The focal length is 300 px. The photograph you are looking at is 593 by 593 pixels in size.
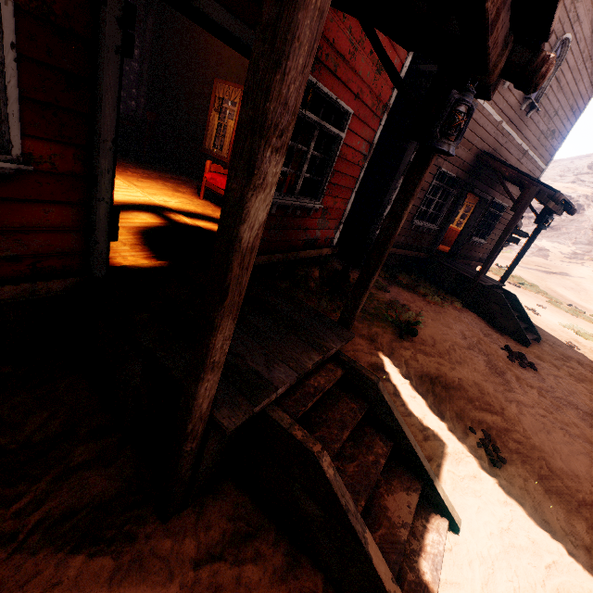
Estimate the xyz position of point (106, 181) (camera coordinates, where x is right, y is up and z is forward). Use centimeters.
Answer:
(-147, 89, 228)

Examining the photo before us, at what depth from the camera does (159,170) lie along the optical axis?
25.4ft

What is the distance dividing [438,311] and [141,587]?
7.27m

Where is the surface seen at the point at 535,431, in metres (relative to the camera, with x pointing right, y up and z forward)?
(3.70, -2.09, 4.59)

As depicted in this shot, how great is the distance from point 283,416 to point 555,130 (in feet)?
44.9

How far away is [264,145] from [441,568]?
10.4 feet

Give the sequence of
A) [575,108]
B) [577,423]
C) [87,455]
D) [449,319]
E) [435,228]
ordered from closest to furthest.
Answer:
[87,455] → [577,423] → [449,319] → [435,228] → [575,108]

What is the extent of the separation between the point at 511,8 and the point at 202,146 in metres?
7.56

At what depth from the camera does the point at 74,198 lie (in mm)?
2275

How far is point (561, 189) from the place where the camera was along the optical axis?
1720 inches

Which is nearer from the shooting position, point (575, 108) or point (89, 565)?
point (89, 565)

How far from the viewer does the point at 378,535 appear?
2.20 metres

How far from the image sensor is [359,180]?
596cm

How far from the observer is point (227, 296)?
1287mm

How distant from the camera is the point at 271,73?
0.95 m

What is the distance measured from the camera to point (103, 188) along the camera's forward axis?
7.52 feet

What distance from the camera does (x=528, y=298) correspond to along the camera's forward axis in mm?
15328

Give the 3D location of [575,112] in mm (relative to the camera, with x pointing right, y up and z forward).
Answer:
(9665, 6363, 10258)

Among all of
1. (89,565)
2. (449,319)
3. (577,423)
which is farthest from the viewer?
(449,319)

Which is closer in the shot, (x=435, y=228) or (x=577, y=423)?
(x=577, y=423)

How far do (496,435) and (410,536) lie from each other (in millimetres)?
2428

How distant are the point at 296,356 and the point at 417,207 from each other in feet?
23.5

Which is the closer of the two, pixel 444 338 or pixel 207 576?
pixel 207 576
